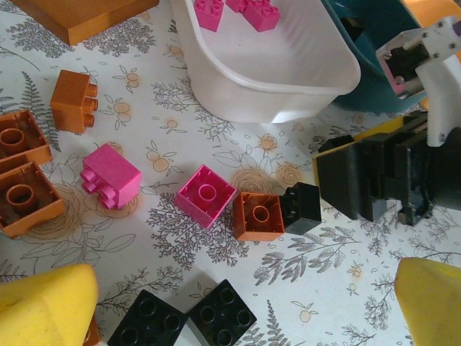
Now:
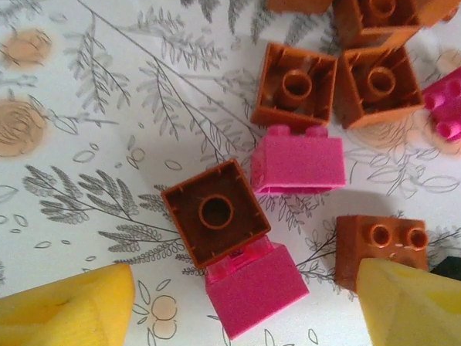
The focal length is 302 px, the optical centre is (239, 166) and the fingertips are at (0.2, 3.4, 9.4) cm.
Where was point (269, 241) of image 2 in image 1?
out of view
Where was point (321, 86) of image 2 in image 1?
out of view
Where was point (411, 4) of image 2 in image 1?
[36, 130]
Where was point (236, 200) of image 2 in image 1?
out of view
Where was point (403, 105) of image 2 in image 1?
[46, 203]
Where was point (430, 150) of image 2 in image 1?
[105, 220]
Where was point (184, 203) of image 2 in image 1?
out of view
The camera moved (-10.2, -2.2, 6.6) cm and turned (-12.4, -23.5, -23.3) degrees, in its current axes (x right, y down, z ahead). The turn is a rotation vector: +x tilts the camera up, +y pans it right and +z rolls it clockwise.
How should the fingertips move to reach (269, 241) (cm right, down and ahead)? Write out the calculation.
Match in image 1: out of view, so can't triangulate
Estimated depth ≈ 11.2 cm
Right of the camera = (x - centre x) * depth / focal length = (269 - 239) * 11.2 / 302 = 1.1 cm
Down from the camera = (y - centre y) * depth / focal length = (241 - 166) * 11.2 / 302 = 2.8 cm
Offset = (right, down, depth) - fingertips = (1.1, 2.8, 11.2) - (0.2, 3.4, 9.4) = (0.9, -0.6, 1.8) cm
Is that point where the fingertips would close? no
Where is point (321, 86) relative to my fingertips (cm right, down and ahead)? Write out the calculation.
Match in image 1: out of view, so can't triangulate
Estimated depth ≈ 13.8 cm
Right of the camera = (x - centre x) * depth / focal length = (321 - 239) * 13.8 / 302 = 3.7 cm
Down from the camera = (y - centre y) * depth / focal length = (86 - 166) * 13.8 / 302 = -3.7 cm
Offset = (right, down, depth) - fingertips = (3.7, -3.7, 13.8) - (0.2, 3.4, 9.4) = (3.5, -7.1, 4.4) cm
Is that point where the fingertips would close? no
